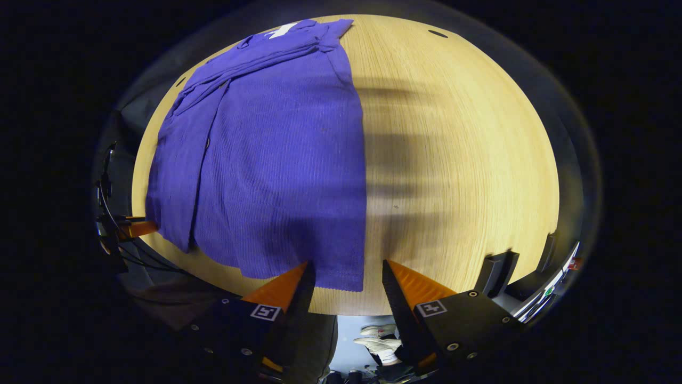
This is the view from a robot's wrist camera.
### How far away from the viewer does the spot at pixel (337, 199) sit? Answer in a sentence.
In this image, the depth of the spot at pixel (337, 199) is roughly 14cm.

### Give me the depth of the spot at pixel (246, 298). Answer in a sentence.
From where the picture was taken, the spot at pixel (246, 298) is about 8cm away.

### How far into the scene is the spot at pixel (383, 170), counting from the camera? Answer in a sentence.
The distance from the camera to the spot at pixel (383, 170) is 14cm.

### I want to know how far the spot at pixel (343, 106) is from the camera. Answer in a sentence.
The spot at pixel (343, 106) is at a depth of 14cm.

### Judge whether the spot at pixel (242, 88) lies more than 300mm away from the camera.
no

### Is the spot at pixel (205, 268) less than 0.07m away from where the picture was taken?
no

